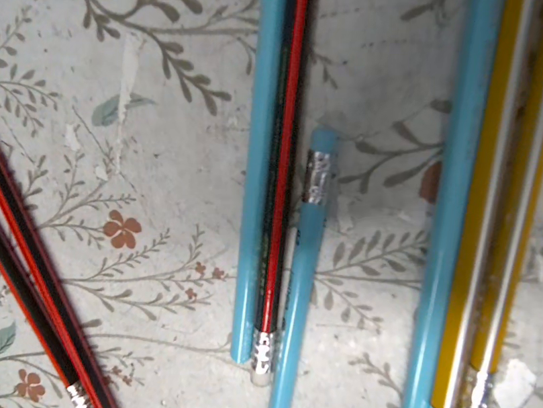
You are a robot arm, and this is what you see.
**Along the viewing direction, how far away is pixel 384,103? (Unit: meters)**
around 0.126 m

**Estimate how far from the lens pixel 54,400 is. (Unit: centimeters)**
around 18.4 cm

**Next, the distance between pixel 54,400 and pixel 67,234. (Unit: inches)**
around 2.9 in

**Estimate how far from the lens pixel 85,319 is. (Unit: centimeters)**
around 16.9 cm

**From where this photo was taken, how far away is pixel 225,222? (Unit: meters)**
around 0.145 m

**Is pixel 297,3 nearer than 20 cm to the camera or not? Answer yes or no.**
yes

